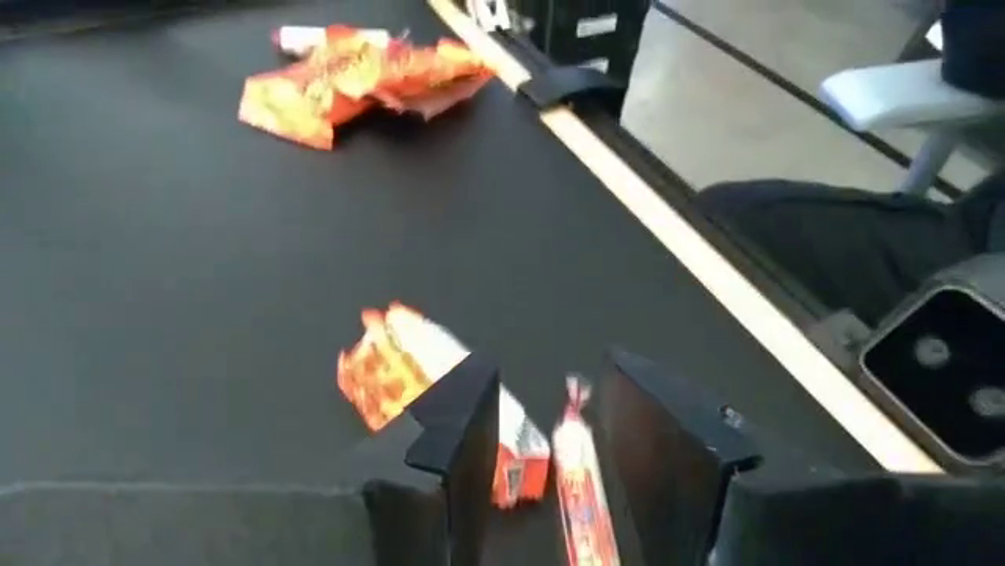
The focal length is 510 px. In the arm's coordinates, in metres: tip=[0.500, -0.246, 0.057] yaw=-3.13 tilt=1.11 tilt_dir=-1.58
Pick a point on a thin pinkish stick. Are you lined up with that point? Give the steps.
Thin pinkish stick: pixel (581, 470)
Where the gripper would land if it went straight down: (539, 458)
Gap right in the image ≈ 0.012 m
Gap up in the image ≈ -0.001 m
Image right, in the arm's axes = (cos(yaw), sin(yaw)) = (cos(-3.13), sin(-3.13)) = (-1.000, -0.012)
Image up, in the arm's axes = (-sin(yaw), cos(yaw)) = (0.012, -1.000)
Move = gap right × image right + gap up × image up = 0.012 × (-1.000, -0.012) + (-0.001) × (0.012, -1.000) = (-0.012, 0.001) m
New position = tip + move = (0.500, -0.246) + (-0.012, 0.001) = (0.488, -0.245) m
Length of the move = √((-0.012)² + 0.001²) = 0.012 m
Lined up (within 0.02 m)? 0.012 < 0.02, so yes
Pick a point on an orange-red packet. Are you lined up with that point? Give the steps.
Orange-red packet: pixel (390, 365)
Where the gripper would land if it went straight down: (539, 458)
Gap right in the image ≈ -0.045 m
Gap up in the image ≈ 0.028 m
Image right, in the arm's axes = (cos(yaw), sin(yaw)) = (cos(-3.13), sin(-3.13)) = (-1.000, -0.012)
Image up, in the arm's axes = (-sin(yaw), cos(yaw)) = (0.012, -1.000)
Move = gap right × image right + gap up × image up = -0.045 × (-1.000, -0.012) + 0.028 × (0.012, -1.000) = (0.045, -0.027) m
New position = tip + move = (0.500, -0.246) + (0.045, -0.027) = (0.545, -0.273) m
Length of the move = √(0.045² + (-0.027)²) = 0.052 m
Lined up (within 0.02 m)? 0.052 ≥ 0.02, so no
